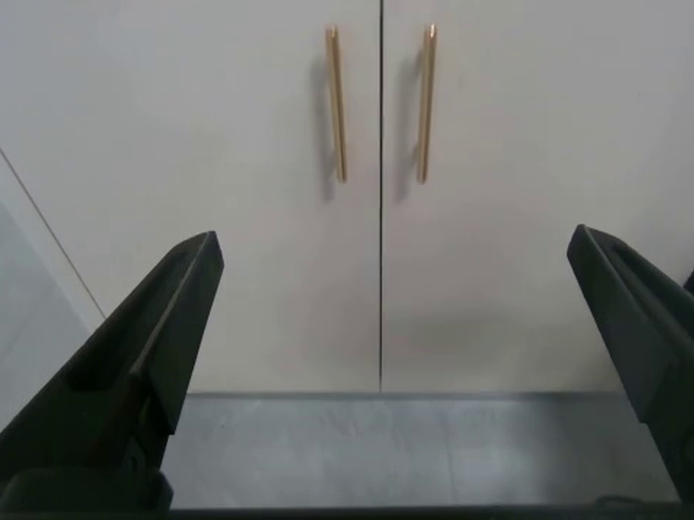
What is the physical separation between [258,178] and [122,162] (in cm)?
13.2

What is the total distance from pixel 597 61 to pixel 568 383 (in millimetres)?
520

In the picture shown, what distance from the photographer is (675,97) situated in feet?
1.35

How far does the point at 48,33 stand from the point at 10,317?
31.7cm

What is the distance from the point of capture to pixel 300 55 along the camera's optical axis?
15.44 inches

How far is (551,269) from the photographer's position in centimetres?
56.2

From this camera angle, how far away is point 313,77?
0.40m

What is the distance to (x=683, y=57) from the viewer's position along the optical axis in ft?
1.27

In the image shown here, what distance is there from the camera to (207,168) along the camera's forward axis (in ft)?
1.54

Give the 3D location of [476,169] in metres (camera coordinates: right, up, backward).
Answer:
(0.129, 0.090, -0.467)

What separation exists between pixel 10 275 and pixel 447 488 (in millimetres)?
675

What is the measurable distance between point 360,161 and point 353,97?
6.5 cm

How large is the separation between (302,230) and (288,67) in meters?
0.18

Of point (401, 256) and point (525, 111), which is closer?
point (525, 111)

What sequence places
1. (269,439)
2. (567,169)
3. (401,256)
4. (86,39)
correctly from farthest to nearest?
1. (269,439)
2. (401,256)
3. (567,169)
4. (86,39)

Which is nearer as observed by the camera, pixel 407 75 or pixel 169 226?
pixel 407 75

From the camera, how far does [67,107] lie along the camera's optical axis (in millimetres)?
427

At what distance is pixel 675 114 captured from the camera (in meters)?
0.42

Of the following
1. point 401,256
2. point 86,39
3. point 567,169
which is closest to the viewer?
point 86,39

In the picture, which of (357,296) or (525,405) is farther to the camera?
(525,405)

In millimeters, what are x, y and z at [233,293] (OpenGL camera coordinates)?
(-143, -43, -593)

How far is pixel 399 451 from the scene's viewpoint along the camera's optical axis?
2.571ft

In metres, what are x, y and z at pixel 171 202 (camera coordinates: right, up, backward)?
(-0.185, 0.060, -0.498)
